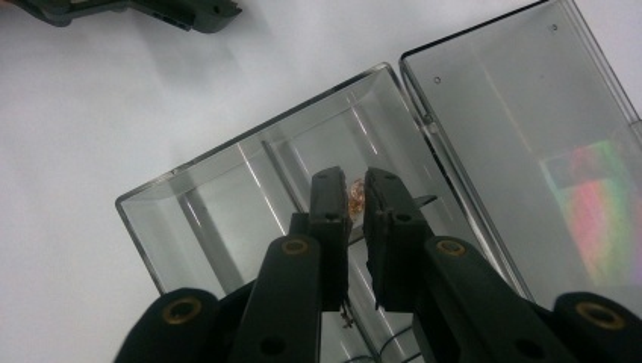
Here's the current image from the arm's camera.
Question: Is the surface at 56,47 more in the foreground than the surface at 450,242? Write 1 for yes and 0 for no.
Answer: 0

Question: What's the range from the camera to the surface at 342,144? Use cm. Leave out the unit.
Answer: 17.4

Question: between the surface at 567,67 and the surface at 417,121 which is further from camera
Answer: surface at 567,67

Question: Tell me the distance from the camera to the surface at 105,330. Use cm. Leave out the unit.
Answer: 17.0

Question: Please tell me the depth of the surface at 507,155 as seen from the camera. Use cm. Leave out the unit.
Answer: 17.8

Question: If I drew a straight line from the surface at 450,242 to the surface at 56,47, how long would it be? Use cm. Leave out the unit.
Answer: 21.4

